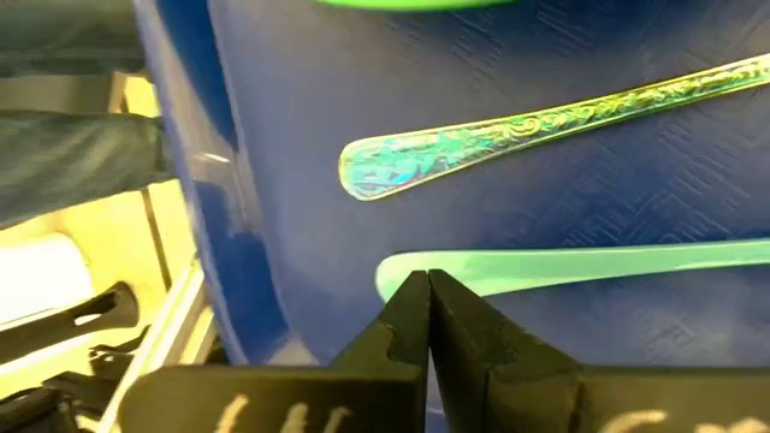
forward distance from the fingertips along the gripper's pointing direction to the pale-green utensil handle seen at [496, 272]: 9 millimetres.
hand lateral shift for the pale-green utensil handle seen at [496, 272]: Right by 22 millimetres.
